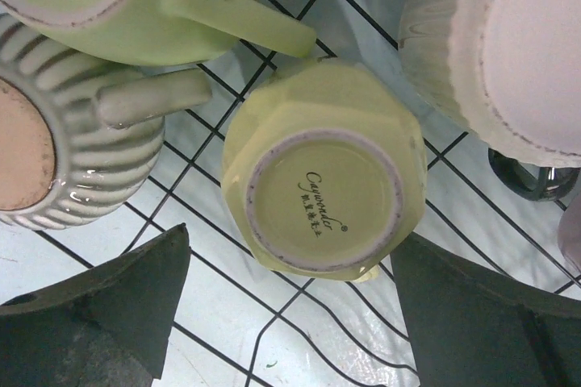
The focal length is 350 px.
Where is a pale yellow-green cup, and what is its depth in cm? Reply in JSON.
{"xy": [143, 32], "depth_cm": 11.2}
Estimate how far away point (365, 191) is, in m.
0.104
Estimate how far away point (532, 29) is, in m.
0.096
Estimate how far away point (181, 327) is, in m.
0.300
